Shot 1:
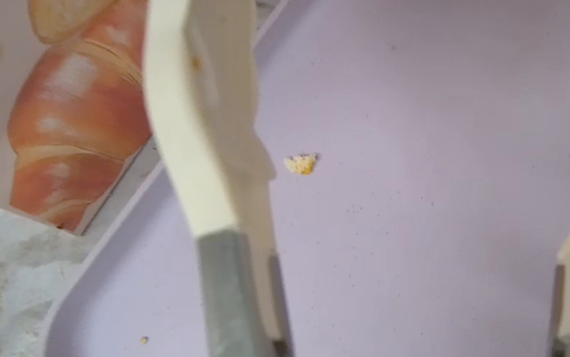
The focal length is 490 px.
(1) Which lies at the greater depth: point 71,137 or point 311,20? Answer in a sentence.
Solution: Point 311,20 sits farther back.
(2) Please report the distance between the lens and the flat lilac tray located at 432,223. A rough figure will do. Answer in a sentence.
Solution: It's 8 inches away.
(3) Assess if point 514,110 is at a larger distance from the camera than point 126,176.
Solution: No.
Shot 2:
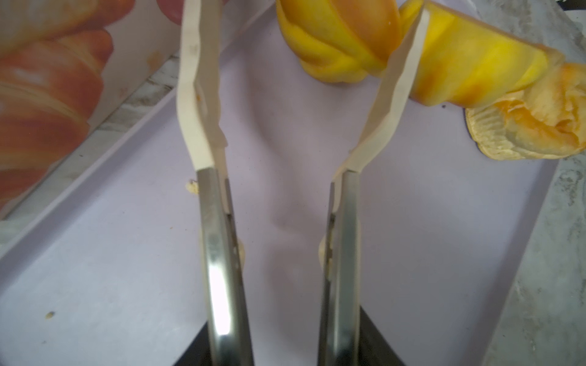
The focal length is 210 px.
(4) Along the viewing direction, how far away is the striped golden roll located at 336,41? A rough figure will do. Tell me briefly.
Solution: About 4 inches.
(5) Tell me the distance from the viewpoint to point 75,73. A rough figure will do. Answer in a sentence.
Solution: I'd estimate 3 inches.
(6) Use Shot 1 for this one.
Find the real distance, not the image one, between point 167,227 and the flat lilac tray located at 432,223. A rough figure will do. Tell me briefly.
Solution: About 4 inches apart.
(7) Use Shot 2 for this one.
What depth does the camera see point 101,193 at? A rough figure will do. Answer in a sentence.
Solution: The depth is 4 inches.
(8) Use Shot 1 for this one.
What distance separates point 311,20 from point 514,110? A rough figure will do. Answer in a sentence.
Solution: It's about 4 inches.
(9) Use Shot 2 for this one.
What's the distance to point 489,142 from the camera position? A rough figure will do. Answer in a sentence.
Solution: It's about 7 inches away.
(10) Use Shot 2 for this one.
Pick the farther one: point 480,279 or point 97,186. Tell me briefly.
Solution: point 480,279
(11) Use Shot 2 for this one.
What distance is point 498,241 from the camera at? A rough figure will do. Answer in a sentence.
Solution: The camera is 7 inches from point 498,241.
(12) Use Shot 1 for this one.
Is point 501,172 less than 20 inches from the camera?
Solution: Yes.
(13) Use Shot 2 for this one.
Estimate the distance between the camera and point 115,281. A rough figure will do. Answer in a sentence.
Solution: The depth is 4 inches.
